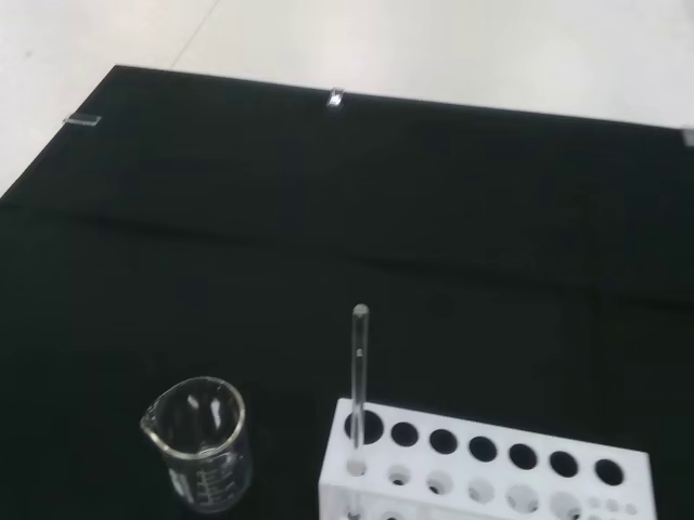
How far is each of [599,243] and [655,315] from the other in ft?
0.37

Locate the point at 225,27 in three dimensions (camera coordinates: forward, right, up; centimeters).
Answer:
(111.4, -20.9, 39.1)

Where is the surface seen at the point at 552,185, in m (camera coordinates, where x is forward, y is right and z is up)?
(0.842, 0.256, 0.095)

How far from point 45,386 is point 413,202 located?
45.0cm

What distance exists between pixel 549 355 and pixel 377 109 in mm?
461

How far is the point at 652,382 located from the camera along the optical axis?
0.63m

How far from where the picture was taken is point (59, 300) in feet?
2.25

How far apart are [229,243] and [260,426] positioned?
241 mm

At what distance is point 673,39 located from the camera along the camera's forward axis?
1125mm

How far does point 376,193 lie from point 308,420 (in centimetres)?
33.0

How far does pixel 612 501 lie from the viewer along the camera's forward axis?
458 millimetres

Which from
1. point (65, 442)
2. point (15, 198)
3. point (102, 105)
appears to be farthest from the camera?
point (102, 105)

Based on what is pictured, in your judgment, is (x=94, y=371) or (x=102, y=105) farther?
(x=102, y=105)

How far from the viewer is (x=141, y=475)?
556mm

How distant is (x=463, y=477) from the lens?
1.531 feet

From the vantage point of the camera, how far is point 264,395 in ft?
2.01

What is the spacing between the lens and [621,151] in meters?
0.90

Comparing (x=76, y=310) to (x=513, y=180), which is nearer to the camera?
(x=76, y=310)

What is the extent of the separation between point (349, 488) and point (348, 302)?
0.26 m

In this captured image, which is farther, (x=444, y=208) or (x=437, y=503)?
(x=444, y=208)

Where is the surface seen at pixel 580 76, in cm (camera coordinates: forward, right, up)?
(103.1, 35.5, 28.6)

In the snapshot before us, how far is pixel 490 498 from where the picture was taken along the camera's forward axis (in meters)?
0.46

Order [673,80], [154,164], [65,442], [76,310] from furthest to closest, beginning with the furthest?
1. [673,80]
2. [154,164]
3. [76,310]
4. [65,442]
